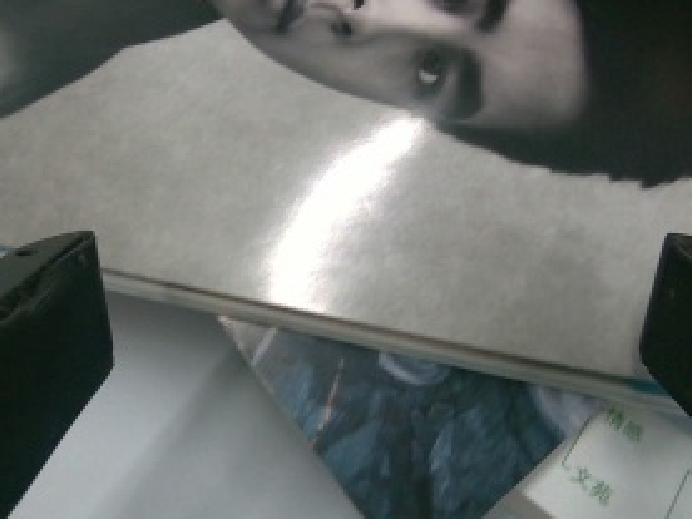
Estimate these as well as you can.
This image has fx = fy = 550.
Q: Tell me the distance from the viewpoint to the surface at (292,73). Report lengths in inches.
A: 4.9 in
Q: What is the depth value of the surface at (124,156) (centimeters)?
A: 11.0 cm
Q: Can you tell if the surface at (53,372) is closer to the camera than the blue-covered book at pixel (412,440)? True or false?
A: True
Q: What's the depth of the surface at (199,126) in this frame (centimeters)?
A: 11.4 cm
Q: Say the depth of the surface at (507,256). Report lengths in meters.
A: 0.101 m
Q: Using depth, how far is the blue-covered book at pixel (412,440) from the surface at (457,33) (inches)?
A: 3.7 in
